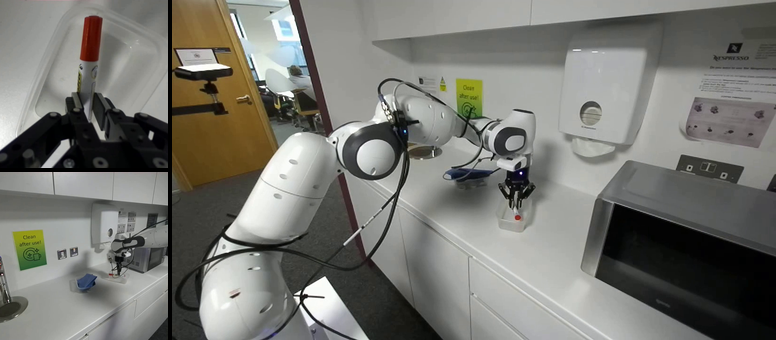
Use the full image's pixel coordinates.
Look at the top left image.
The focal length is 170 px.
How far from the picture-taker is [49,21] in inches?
7.49

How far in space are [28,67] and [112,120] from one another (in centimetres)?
13.0

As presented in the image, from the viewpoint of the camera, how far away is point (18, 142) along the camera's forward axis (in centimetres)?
9.1

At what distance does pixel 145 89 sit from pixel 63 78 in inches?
4.24

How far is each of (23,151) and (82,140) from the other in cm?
3.2

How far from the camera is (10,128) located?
237 millimetres

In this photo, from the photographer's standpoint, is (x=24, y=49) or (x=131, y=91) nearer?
(x=24, y=49)

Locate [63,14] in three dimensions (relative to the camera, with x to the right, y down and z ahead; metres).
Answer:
(-0.023, -0.077, 0.190)

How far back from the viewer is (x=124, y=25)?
0.667ft

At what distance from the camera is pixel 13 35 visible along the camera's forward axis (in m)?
0.191

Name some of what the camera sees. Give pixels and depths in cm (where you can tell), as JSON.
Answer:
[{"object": "marker", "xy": [91, 39], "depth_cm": 14.5}, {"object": "clear plastic rectangular tub", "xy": [32, 93]}]

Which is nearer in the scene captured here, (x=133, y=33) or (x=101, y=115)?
(x=101, y=115)

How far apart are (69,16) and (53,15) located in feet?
0.059

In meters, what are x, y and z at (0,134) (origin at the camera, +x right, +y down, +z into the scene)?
(-0.123, 0.076, 0.240)

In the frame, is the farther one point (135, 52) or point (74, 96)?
point (135, 52)

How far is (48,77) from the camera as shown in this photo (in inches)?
8.47

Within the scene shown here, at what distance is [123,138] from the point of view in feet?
0.346

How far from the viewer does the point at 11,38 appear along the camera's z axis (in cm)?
19.1
